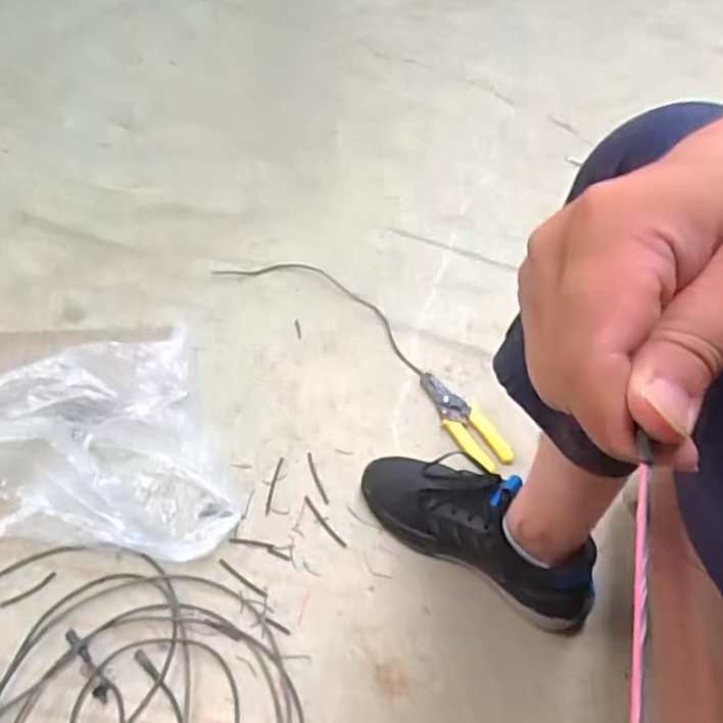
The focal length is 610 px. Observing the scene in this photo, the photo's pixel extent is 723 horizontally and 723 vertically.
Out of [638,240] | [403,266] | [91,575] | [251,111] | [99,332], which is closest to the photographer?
[638,240]

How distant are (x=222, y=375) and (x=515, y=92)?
0.982 m

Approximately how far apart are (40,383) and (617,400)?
0.643 metres

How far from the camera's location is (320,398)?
83.4 centimetres

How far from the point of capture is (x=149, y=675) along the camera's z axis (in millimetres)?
610

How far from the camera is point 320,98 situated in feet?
4.042

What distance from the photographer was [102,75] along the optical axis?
4.457 feet

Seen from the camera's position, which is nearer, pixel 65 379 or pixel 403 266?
pixel 65 379

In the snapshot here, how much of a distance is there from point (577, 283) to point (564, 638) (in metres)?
0.613

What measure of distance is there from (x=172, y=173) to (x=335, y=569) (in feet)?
2.527

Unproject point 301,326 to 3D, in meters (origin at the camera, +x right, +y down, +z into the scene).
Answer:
(-0.090, -0.053, 0.908)

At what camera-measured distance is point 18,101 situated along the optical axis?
1.142 metres

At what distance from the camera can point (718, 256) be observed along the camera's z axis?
0.164 meters

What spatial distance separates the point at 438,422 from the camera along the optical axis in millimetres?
823

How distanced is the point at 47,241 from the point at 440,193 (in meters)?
0.695

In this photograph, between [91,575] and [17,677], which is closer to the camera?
[17,677]

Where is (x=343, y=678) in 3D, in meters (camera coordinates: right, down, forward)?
(-0.018, 0.326, 0.623)

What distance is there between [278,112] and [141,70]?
1.410ft

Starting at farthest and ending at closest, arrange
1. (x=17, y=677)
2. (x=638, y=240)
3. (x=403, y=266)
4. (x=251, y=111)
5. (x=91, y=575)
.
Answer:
(x=251, y=111)
(x=403, y=266)
(x=91, y=575)
(x=17, y=677)
(x=638, y=240)

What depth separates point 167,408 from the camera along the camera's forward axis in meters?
0.744

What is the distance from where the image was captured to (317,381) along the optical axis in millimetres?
853

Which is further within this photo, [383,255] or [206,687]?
[383,255]

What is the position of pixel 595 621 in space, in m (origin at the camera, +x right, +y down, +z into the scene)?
(0.256, 0.283, 0.660)
